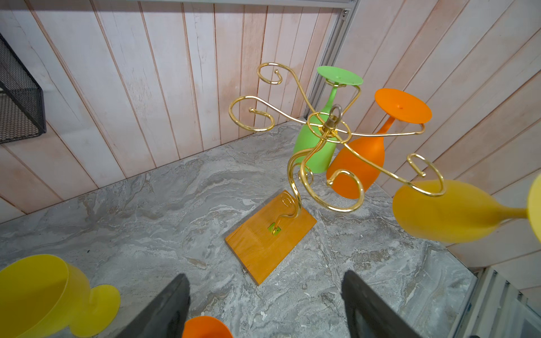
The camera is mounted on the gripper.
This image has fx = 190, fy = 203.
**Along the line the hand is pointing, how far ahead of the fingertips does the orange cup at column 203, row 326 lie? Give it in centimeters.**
7.7 cm.

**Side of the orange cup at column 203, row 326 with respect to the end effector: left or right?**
Left.

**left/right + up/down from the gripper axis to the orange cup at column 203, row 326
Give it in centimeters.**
7.8 cm to the left; 18.8 cm down.

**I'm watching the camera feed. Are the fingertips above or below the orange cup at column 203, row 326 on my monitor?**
Above.

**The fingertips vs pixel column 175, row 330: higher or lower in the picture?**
Higher.

